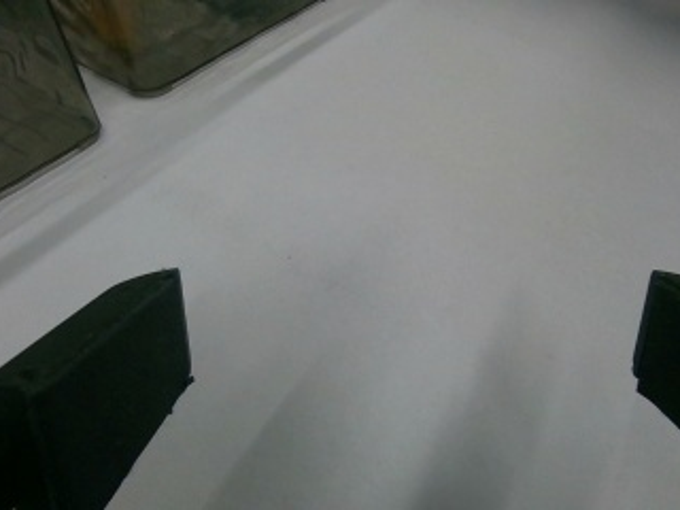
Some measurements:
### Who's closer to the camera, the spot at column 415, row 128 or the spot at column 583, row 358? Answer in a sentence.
The spot at column 583, row 358 is the nearer one.

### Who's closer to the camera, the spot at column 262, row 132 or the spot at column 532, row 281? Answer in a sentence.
The spot at column 532, row 281 is the nearer one.

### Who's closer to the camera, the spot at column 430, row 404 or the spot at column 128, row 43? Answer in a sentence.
The spot at column 430, row 404 is the nearer one.

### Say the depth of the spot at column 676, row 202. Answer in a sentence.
I'd estimate 0.188 m.

